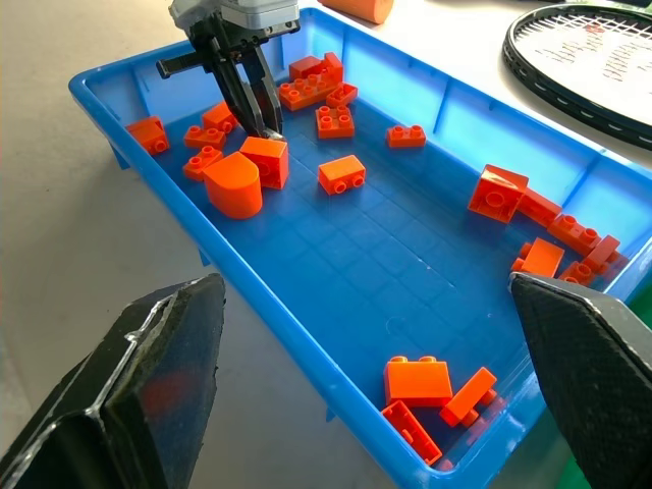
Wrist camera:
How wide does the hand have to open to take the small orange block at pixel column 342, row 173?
0.9 inches
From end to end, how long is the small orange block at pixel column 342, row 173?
1.4 inches
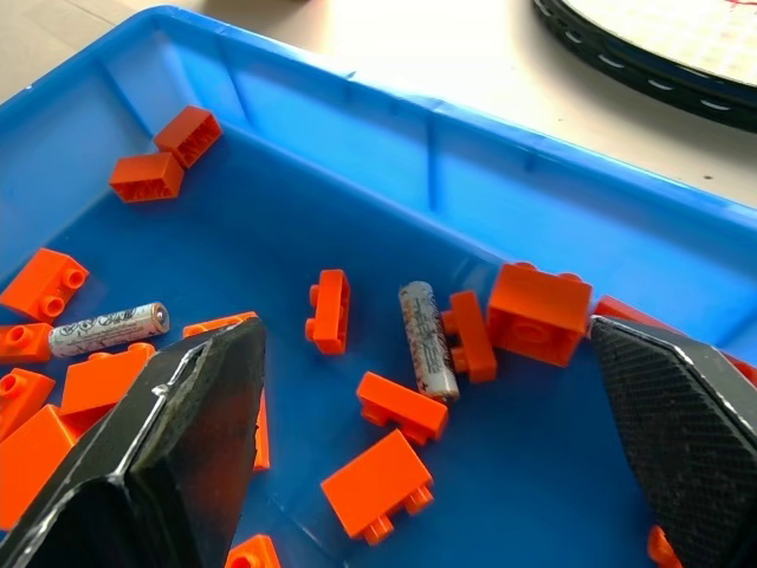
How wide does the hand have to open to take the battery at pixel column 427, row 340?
0.5 inches
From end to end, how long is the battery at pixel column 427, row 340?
1.8 inches
